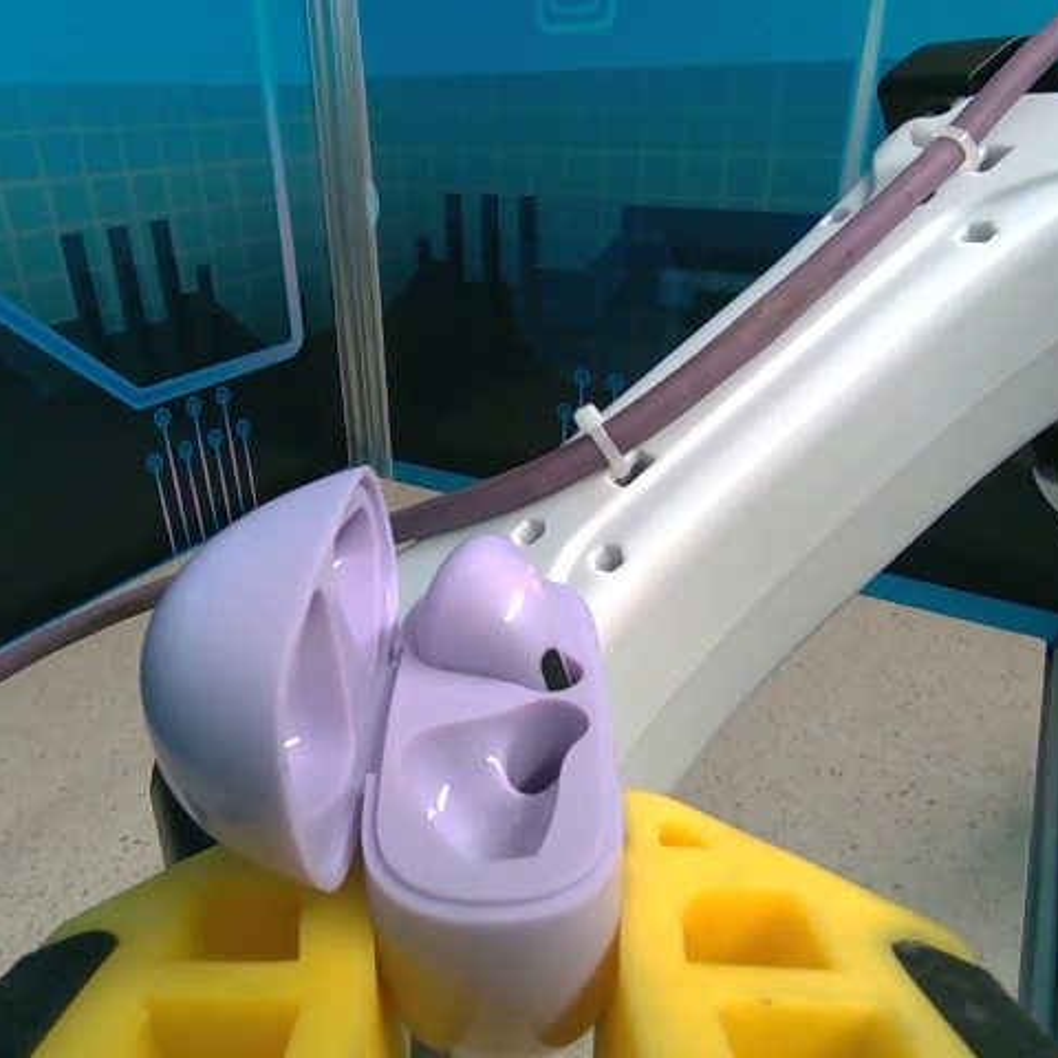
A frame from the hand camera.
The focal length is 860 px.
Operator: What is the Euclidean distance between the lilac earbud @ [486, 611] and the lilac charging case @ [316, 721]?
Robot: About 0.7 in
